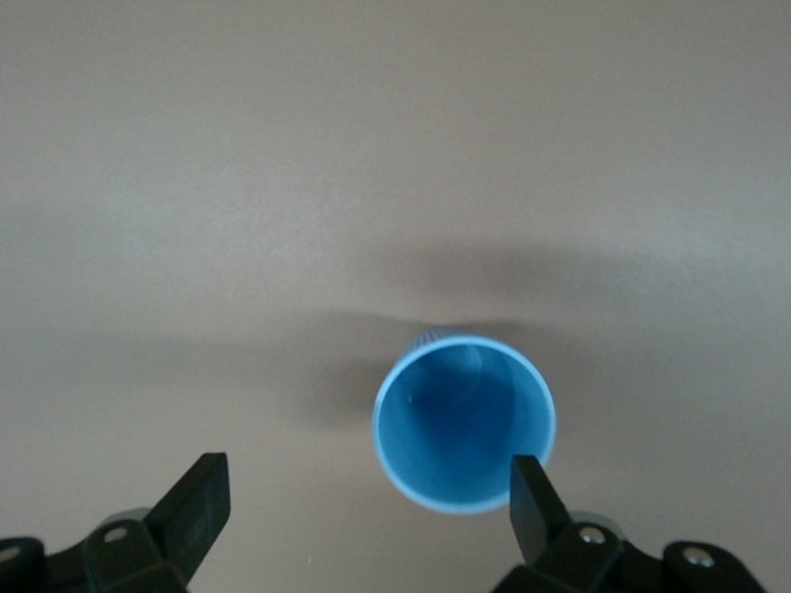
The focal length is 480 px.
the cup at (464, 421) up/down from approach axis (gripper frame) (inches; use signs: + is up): -0.9
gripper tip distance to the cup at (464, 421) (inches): 5.4
